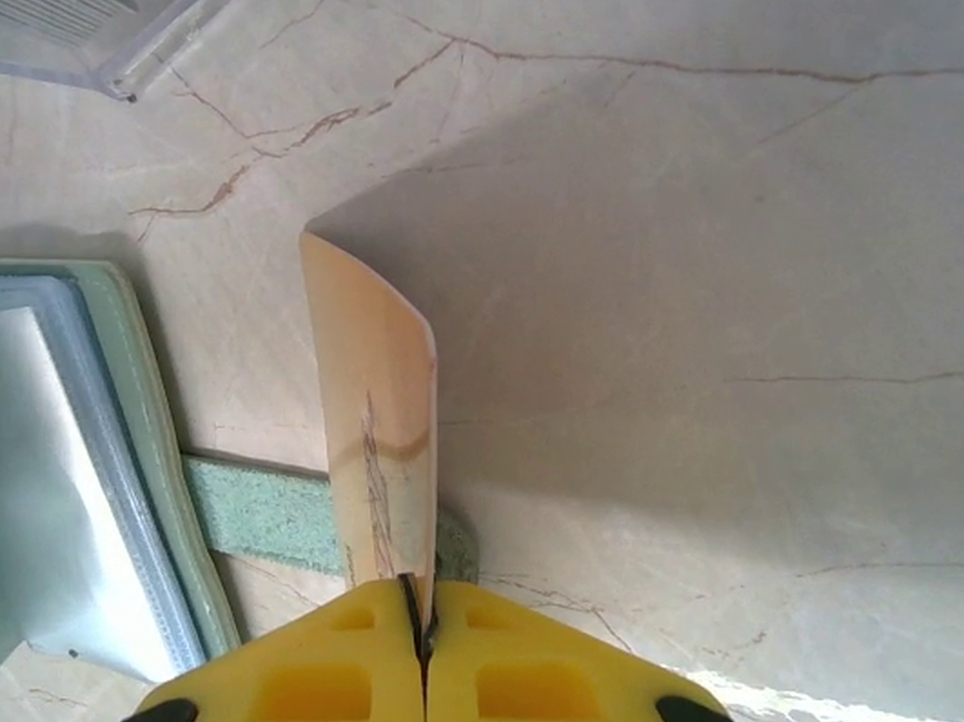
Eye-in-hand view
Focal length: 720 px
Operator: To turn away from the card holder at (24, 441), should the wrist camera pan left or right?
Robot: Right
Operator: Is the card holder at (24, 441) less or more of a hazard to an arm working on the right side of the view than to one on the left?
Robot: Less
